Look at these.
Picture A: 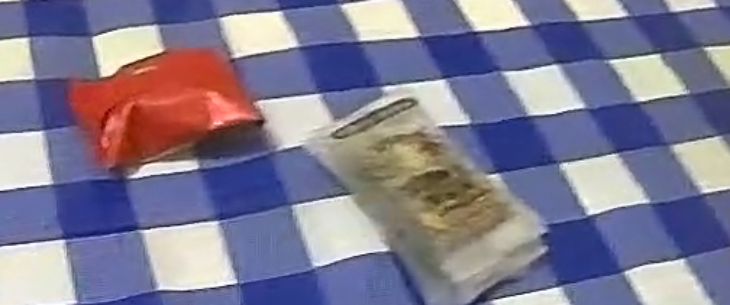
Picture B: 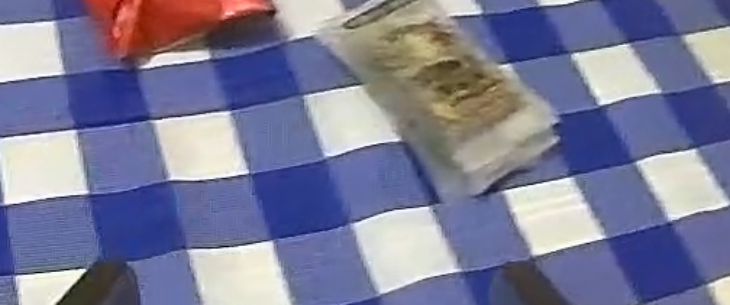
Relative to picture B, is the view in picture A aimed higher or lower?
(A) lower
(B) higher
B
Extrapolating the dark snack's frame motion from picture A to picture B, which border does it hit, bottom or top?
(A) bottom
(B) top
B
